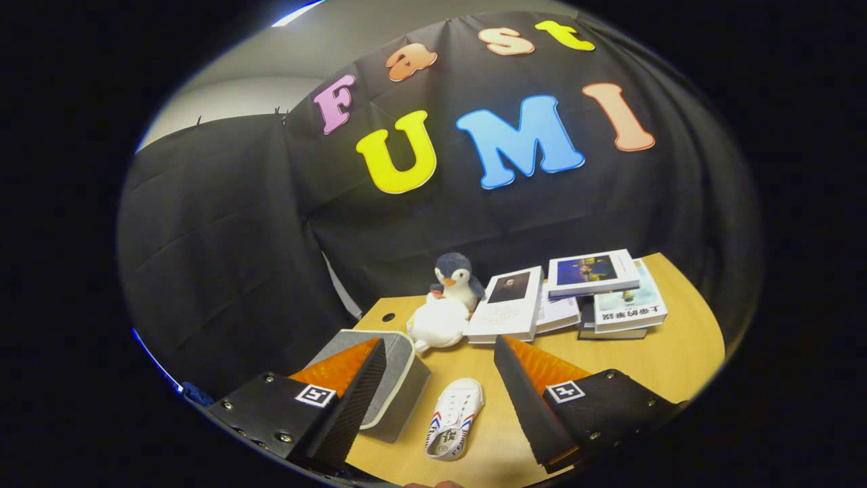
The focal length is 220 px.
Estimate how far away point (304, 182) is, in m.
1.026
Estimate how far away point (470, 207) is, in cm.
76.6
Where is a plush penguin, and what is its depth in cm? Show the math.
Location: (458, 287)
Endpoints: (436, 275), (483, 287)
Apparent size = sqrt((483 - 436)^2 + (287 - 275)^2) = 49 px
Actual size: about 13.9 cm
Distance = focal length * actual size / apparent size = 220 * 13.9 / 49 = 62.4 cm
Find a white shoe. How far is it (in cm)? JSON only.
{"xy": [462, 400], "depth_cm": 34.6}
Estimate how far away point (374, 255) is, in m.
1.027
